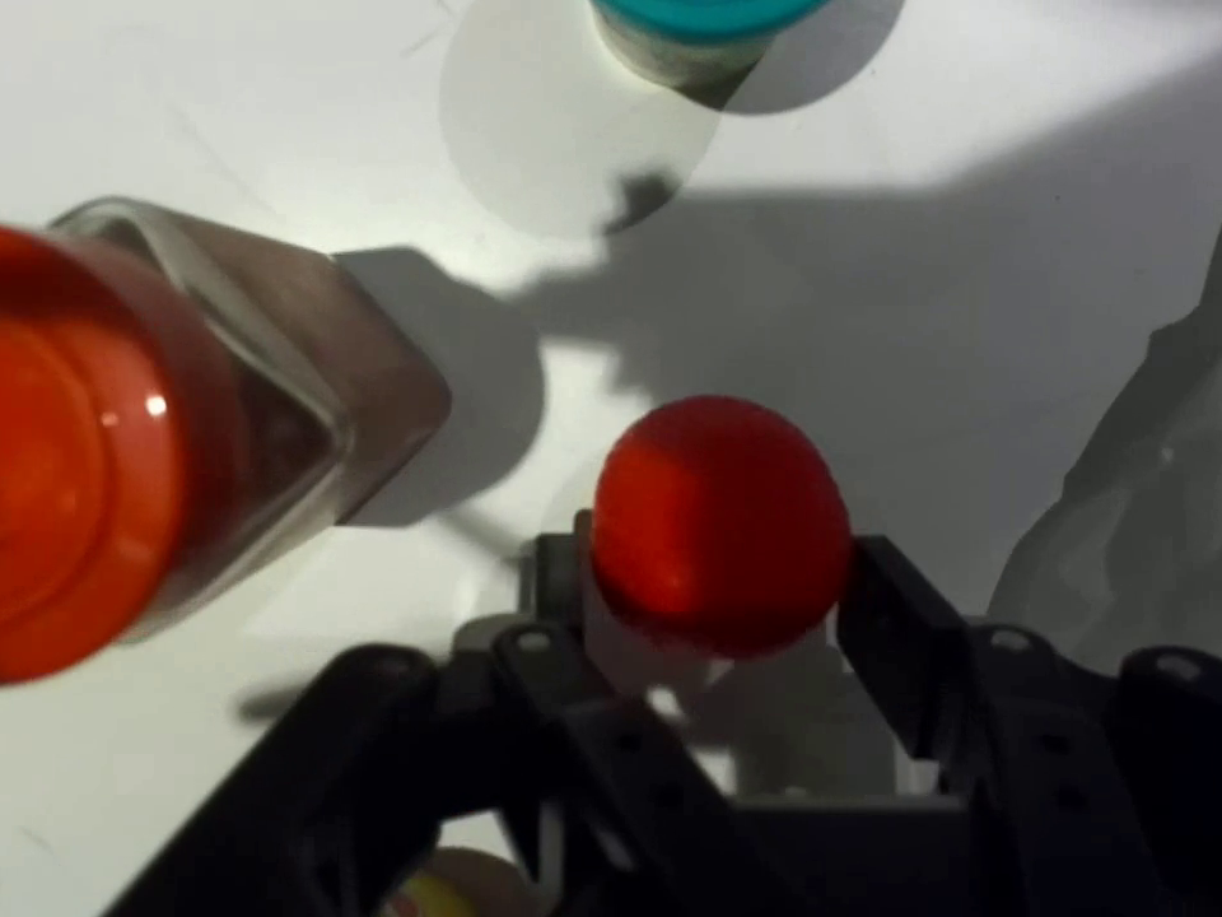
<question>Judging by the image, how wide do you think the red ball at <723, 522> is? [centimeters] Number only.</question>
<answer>4.1</answer>
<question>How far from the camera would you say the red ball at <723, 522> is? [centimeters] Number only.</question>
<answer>14.1</answer>
